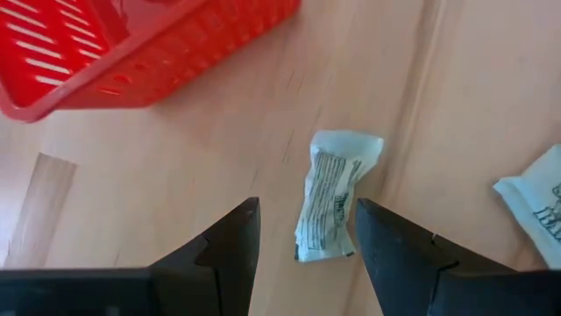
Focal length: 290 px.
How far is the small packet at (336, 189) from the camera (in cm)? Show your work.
Actual span ≈ 5.6 cm
Edges: (322, 259), (349, 131)
Span in pixels = √((349 - 322)² + (259 - 131)²) = 131 px
Depth = focal length · actual span / span in pixels = 290 · 5.6 / 131 = 12.4 cm
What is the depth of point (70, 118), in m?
0.139
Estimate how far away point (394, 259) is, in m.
0.076
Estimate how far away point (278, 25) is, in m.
0.128
